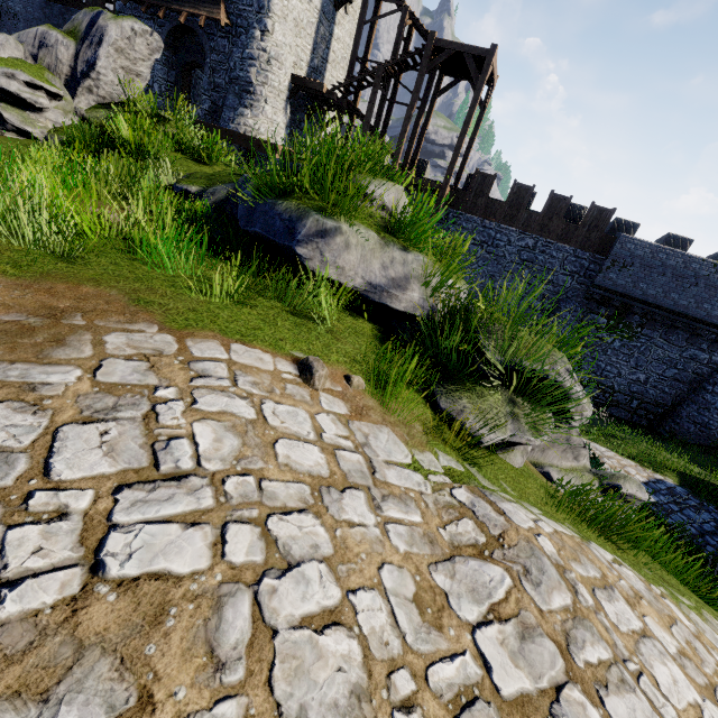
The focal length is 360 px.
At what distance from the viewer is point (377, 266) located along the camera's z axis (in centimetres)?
438

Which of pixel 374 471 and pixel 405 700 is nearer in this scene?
pixel 405 700

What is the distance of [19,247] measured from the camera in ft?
9.83

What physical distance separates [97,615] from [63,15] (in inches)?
1389

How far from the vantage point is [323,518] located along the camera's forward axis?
69.2 inches

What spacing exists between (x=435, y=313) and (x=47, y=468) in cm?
404

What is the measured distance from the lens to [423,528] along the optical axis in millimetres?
2137

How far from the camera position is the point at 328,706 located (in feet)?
3.65

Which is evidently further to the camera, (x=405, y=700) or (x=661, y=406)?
(x=661, y=406)

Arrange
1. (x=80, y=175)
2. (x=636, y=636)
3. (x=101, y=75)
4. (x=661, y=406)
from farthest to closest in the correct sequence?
(x=661, y=406)
(x=101, y=75)
(x=80, y=175)
(x=636, y=636)

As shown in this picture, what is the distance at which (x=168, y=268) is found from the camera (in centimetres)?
348

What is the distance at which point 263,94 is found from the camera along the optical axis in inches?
717

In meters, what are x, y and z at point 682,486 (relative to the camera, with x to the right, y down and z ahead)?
(9.90, 3.90, 10.98)

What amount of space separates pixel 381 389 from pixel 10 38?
13.1 m

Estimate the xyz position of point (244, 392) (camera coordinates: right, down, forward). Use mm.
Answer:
(-738, 212, 2305)

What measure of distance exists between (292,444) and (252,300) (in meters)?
2.01

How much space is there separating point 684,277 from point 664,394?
6.38 m

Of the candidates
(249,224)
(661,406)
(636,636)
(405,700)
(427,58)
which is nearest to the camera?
(405,700)

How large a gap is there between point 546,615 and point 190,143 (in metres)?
10.9

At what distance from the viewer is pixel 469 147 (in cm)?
2120

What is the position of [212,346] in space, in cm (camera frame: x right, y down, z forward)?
(-107, -9, 261)

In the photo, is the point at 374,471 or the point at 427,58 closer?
the point at 374,471

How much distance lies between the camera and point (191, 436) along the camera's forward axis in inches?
70.4
